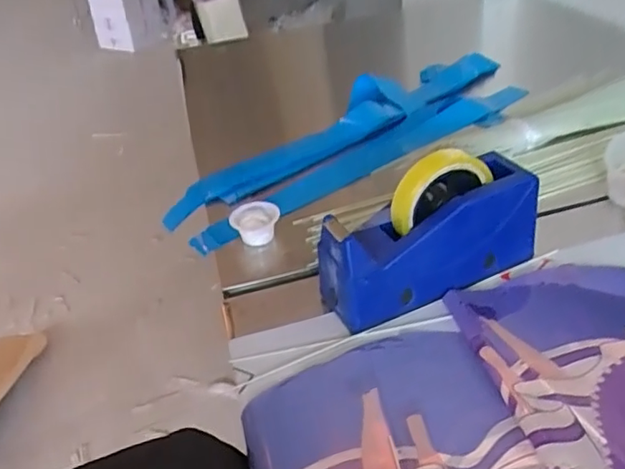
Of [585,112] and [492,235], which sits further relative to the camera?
[585,112]

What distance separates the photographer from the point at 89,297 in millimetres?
1304

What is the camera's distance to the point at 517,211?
0.52 metres

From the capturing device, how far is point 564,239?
0.62 metres

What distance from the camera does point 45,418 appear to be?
3.549 feet

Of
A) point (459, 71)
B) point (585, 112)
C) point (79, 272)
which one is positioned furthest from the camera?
point (79, 272)

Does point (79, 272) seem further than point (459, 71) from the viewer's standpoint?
Yes

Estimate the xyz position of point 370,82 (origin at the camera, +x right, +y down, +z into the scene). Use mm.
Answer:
(90, -237, 898)

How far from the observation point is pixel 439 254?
20.05 inches

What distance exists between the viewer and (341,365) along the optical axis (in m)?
0.48

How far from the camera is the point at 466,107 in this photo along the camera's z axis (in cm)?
78.8

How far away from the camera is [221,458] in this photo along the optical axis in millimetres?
421

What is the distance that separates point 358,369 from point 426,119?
0.44 m

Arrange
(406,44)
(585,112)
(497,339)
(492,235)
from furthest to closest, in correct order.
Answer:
(406,44) → (585,112) → (492,235) → (497,339)

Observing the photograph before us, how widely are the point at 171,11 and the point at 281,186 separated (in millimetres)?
2088

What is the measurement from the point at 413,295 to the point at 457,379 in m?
0.09

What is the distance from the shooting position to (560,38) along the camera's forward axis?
1336mm

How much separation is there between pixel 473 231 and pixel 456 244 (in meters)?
0.02

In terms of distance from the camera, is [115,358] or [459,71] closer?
[459,71]

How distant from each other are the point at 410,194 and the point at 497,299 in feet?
0.45

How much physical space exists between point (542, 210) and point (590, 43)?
0.93 metres

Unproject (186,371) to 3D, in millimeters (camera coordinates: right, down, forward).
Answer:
(-238, 259, 1089)

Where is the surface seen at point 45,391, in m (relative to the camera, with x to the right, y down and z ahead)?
(-0.518, 0.305, 1.118)
